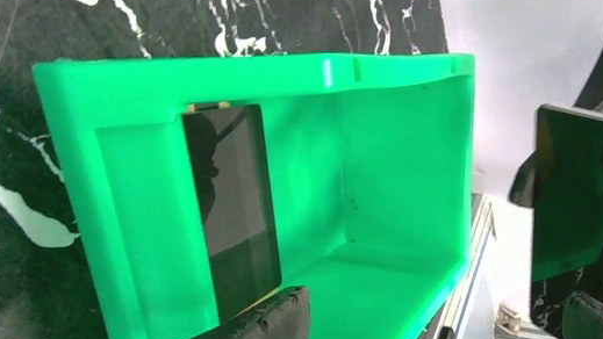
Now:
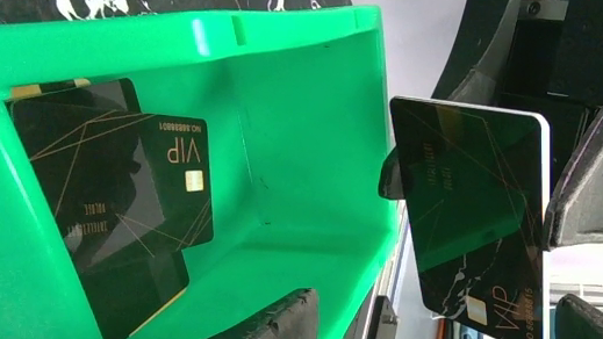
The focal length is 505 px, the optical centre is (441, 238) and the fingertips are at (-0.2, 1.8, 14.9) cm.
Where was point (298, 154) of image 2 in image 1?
[387, 181]
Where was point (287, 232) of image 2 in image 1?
[369, 250]
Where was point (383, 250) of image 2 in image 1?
[454, 277]
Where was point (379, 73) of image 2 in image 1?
[467, 113]
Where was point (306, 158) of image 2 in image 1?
[393, 185]
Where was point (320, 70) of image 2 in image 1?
[415, 107]
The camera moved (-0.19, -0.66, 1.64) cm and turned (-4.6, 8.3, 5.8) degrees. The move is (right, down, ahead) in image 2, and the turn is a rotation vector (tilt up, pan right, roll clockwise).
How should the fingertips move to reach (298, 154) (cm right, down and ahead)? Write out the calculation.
Match in image 1: (387, 181)
Lens distortion: small
Without the rotation = (387, 181) rotated by (4.6, -8.3, -5.8) degrees = (302, 147)
Disparity in y = 147 − 154 = -7 px, too small to triangulate
Depth ≈ 25.5 cm
Right of the camera = (x − centre x) × depth / focal length = (298 − 441) × 25.5 / 505 = -7.2 cm
Down from the camera = (y − centre y) × depth / focal length = (154 − 238) × 25.5 / 505 = -4.2 cm
Offset = (right, down, depth) − fingertips = (-7.2, -4.2, 25.5) − (-0.2, 1.8, 14.9) = (-7.0, -6.0, 10.6) cm
Between the fingers? no
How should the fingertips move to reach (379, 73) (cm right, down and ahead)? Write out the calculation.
Match in image 1: (467, 113)
Lens distortion: small
Without the rotation = (467, 113) rotated by (4.6, -8.3, -5.8) degrees = (378, 70)
Disparity in y = 70 − 73 = -3 px, too small to triangulate
Depth ≈ 23.2 cm
Right of the camera = (x − centre x) × depth / focal length = (379 − 441) × 23.2 / 505 = -2.8 cm
Down from the camera = (y − centre y) × depth / focal length = (73 − 238) × 23.2 / 505 = -7.6 cm
Offset = (right, down, depth) − fingertips = (-2.8, -7.6, 23.2) − (-0.2, 1.8, 14.9) = (-2.6, -9.4, 8.3) cm
Between the fingers? no
